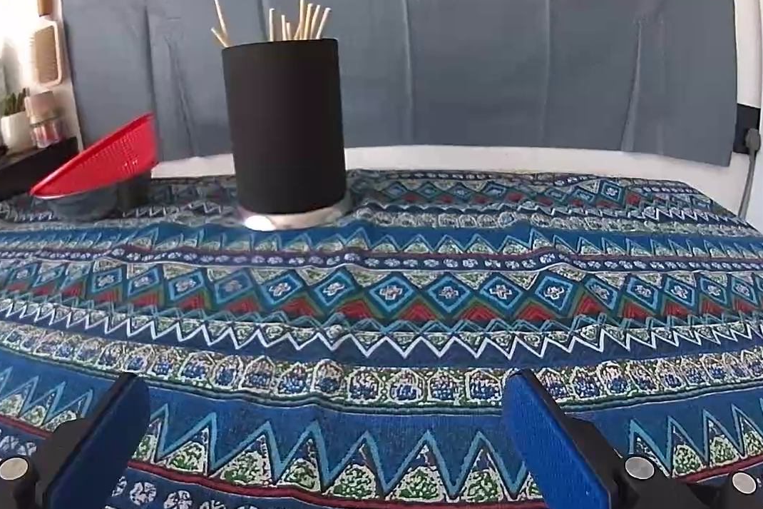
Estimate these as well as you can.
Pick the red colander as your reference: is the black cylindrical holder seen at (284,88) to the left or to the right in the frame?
Right.
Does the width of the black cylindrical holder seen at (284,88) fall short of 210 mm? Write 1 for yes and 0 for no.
1
